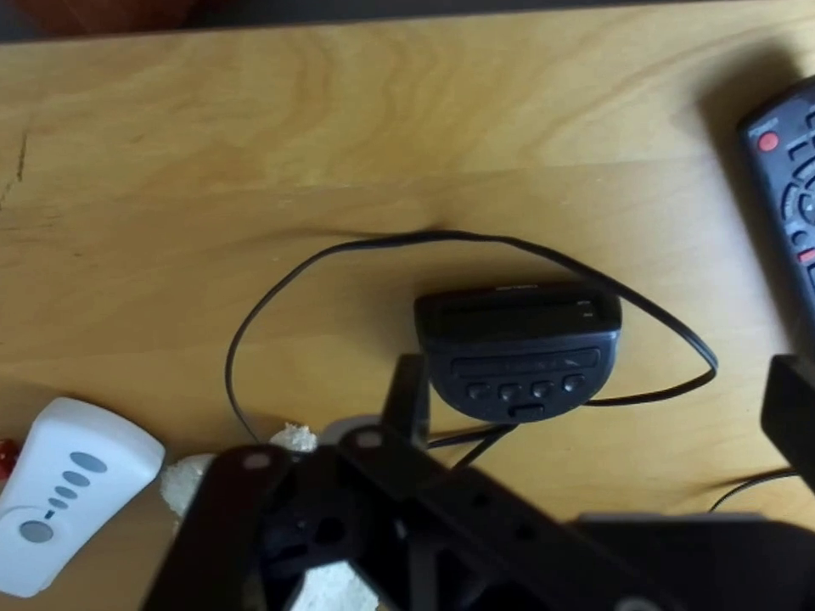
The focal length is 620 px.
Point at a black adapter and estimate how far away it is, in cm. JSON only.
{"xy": [520, 346], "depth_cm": 28.3}
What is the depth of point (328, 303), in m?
0.307
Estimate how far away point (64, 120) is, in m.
0.257
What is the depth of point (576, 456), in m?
0.367
